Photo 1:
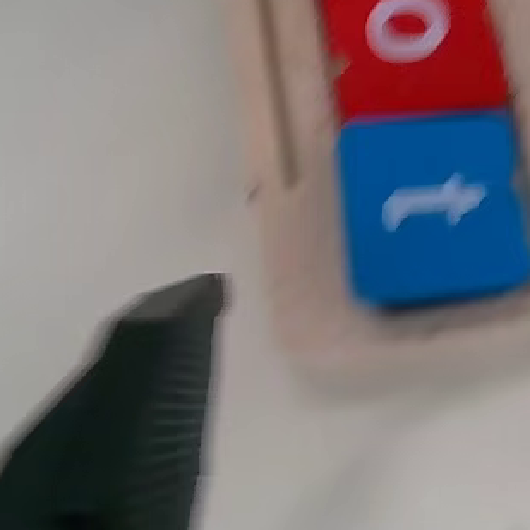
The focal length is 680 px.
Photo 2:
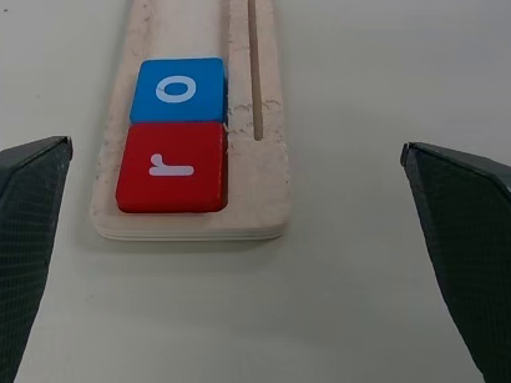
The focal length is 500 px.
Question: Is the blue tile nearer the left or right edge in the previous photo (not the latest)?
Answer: Right.

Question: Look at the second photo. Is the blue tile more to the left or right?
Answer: Left.

